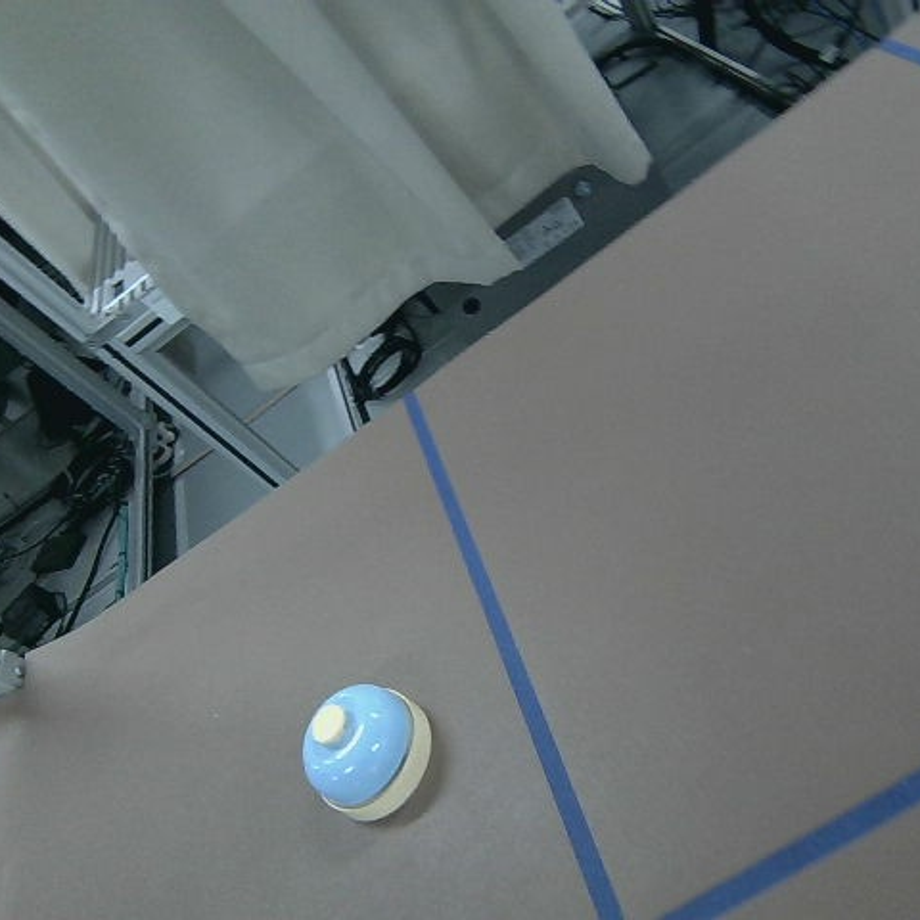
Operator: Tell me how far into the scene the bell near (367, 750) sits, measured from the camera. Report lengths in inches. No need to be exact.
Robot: I'd say 17 inches.
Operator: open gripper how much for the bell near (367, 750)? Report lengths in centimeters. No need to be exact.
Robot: roughly 6 centimeters
